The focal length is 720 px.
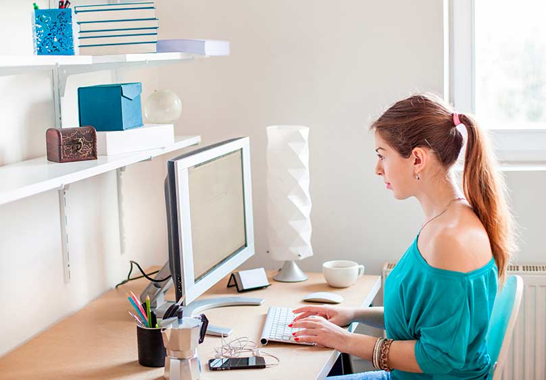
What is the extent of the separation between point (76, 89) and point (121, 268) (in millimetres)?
614

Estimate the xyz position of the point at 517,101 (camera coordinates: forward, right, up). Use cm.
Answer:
(254, 87, 31)

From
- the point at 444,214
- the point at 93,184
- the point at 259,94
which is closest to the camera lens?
the point at 444,214

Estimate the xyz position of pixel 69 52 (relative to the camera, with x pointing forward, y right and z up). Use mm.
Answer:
(1660, -469, 317)

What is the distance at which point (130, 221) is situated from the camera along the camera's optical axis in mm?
2408

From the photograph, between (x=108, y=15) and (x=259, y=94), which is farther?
(x=259, y=94)

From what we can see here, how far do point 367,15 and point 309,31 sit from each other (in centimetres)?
20

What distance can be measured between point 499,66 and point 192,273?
4.58ft

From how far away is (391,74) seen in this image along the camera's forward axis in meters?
2.44

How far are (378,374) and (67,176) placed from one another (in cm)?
93

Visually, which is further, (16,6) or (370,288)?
(370,288)

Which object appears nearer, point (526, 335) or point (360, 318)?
point (360, 318)

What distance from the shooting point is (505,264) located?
1688 millimetres

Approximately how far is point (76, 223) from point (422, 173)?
101 cm

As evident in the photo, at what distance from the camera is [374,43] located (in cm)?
244

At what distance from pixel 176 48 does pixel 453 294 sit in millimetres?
1027

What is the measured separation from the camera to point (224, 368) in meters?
1.62

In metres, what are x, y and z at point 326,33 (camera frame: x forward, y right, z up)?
(2.47, 0.18, 0.54)

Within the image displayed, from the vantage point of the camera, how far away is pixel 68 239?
2027 mm

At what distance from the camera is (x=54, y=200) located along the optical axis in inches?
77.3

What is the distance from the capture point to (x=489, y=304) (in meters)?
1.63

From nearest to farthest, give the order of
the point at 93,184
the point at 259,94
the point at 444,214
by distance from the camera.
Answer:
the point at 444,214, the point at 93,184, the point at 259,94

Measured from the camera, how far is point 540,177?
7.80 ft
